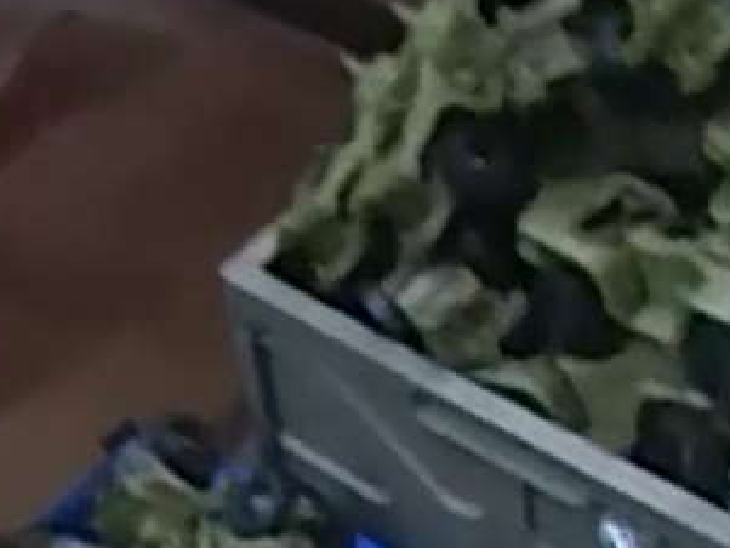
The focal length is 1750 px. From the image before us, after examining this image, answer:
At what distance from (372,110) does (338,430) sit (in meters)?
0.205

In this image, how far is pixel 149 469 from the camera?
3.520 feet

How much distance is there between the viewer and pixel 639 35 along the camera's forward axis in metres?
0.968

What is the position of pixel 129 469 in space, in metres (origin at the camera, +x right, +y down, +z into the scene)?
(-0.145, 0.120, 1.078)

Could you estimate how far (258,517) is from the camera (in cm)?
105.4

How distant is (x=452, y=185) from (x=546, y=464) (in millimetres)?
171

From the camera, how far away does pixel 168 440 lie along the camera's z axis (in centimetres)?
110.1

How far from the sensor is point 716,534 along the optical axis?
3.007 ft

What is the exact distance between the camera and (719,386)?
0.966 m

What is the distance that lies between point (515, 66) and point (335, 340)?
0.640 ft

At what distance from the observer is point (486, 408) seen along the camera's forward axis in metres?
0.984

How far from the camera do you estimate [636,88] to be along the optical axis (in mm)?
956

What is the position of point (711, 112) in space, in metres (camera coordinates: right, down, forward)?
(0.188, -0.088, 0.952)

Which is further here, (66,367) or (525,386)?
(66,367)

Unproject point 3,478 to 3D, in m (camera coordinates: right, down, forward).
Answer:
(-0.330, 0.187, 1.600)

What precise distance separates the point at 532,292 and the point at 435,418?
0.093m

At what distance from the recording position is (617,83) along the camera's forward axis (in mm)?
961

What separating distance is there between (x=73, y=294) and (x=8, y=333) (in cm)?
7.2

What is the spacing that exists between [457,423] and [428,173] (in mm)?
144

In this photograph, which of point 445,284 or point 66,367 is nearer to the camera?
point 445,284
